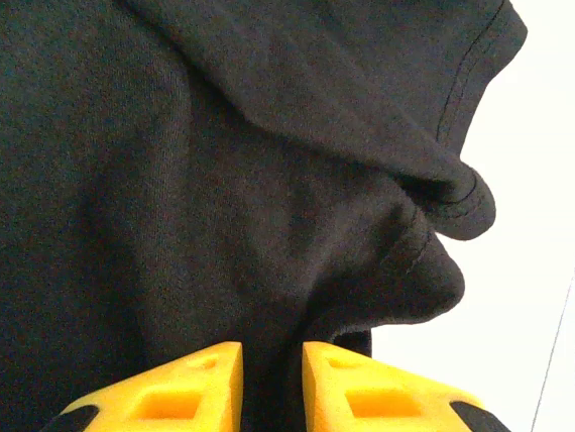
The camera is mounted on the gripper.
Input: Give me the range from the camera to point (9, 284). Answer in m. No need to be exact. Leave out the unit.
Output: 0.07
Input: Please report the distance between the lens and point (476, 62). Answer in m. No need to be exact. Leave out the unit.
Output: 0.18
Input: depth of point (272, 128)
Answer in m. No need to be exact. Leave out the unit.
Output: 0.10
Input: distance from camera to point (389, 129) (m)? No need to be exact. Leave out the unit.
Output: 0.13
